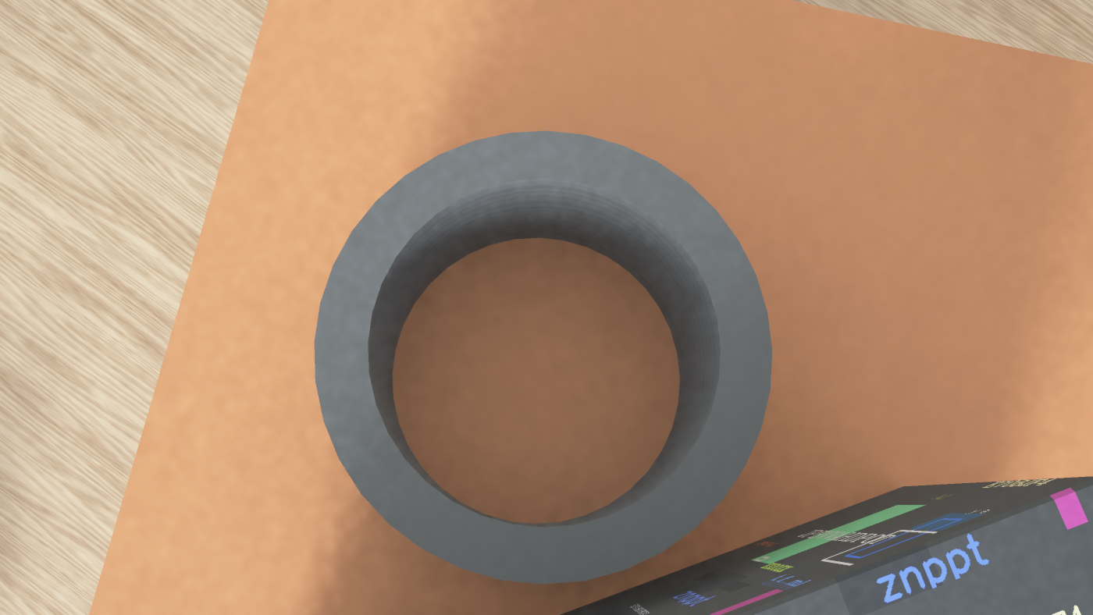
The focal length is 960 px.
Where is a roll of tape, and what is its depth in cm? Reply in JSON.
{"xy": [603, 219], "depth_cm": 23.4}
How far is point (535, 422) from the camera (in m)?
0.251
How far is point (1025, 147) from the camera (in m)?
0.273
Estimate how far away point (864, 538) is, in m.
0.192
